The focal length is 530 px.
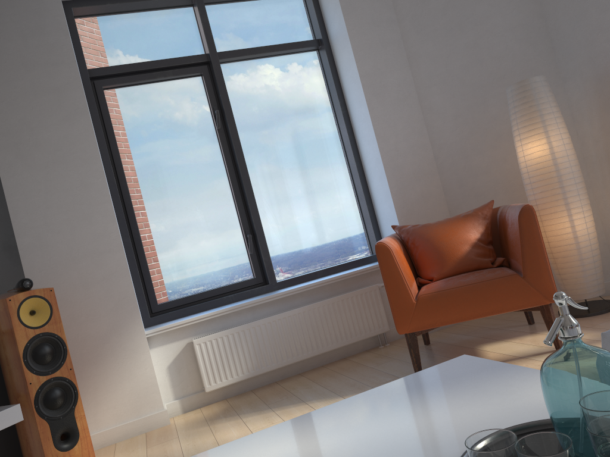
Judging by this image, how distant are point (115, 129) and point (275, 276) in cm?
161

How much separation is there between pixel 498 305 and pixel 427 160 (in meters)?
1.61

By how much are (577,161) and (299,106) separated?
212cm

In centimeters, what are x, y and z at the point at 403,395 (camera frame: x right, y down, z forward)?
(26, 43, 137)

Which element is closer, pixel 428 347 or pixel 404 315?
pixel 404 315

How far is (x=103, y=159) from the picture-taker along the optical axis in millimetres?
3730

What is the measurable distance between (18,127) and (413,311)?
2.64 m

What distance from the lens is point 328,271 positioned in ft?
13.6

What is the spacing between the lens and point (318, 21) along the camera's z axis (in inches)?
171

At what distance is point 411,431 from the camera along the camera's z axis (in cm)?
113

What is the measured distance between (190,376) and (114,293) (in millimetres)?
770

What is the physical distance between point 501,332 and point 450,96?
180 cm

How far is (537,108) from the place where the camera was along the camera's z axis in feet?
11.0

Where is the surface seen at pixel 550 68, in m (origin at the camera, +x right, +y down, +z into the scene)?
(1.73, -1.13, 3.74)

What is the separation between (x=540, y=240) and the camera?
277 centimetres

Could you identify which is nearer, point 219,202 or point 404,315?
point 404,315

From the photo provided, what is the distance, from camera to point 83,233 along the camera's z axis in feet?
10.9

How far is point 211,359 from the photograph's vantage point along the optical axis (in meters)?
3.51

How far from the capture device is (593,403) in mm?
787

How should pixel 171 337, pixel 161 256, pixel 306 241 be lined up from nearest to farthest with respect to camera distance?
pixel 171 337 < pixel 161 256 < pixel 306 241

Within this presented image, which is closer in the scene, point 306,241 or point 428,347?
point 428,347

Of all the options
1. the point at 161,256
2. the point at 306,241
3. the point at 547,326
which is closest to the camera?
the point at 547,326

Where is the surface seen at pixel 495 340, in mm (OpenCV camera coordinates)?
(1198, 701, 3315)
